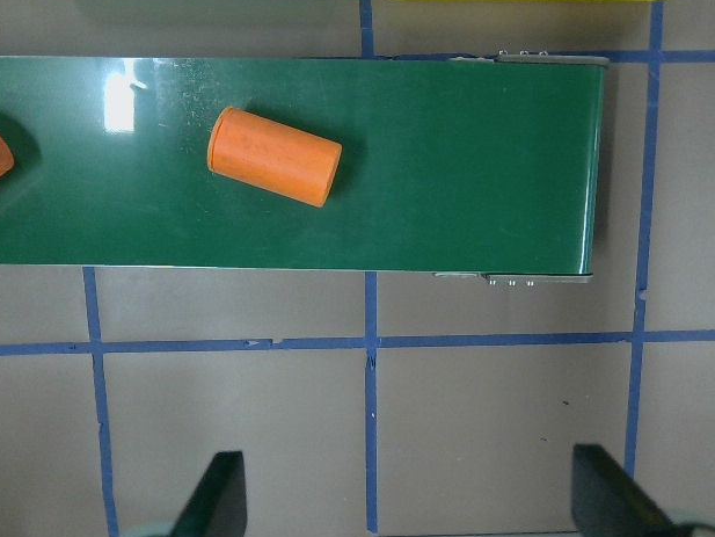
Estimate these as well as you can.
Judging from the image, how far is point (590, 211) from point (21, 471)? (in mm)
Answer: about 554 mm
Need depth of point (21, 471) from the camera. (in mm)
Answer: about 510 mm
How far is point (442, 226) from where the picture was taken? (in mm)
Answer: about 397 mm
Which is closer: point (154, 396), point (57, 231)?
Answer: point (57, 231)
